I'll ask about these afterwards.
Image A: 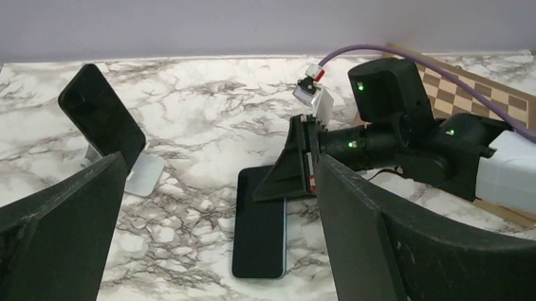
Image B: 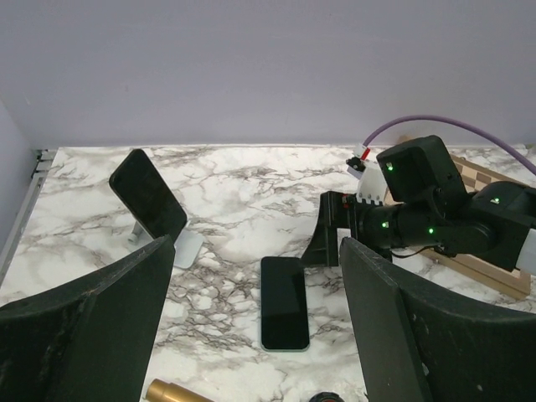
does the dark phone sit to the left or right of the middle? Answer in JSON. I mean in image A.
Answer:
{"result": "left"}
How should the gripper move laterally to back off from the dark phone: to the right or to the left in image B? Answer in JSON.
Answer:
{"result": "right"}
